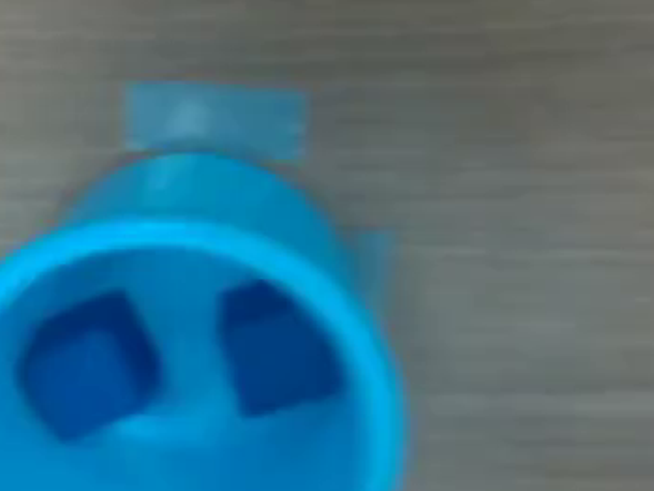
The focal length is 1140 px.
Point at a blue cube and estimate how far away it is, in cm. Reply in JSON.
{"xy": [87, 364], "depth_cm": 27.5}
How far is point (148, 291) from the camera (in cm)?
29.8
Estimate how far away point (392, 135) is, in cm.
28.0
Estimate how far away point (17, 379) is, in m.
0.280
